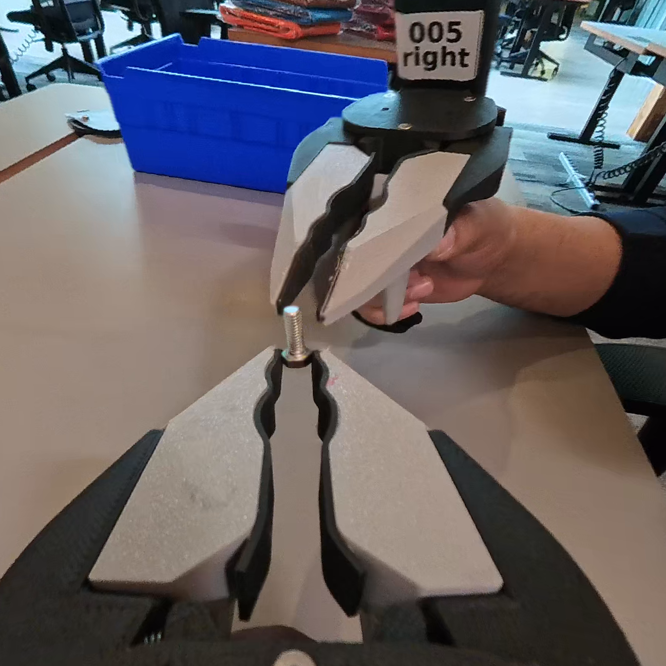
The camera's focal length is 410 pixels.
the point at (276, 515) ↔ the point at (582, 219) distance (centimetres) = 30.0
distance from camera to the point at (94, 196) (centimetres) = 44.2
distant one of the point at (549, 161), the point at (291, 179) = point at (549, 161)
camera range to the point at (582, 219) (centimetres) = 33.1
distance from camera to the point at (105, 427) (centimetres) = 22.3
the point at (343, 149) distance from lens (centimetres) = 20.7
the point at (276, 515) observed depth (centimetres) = 19.7
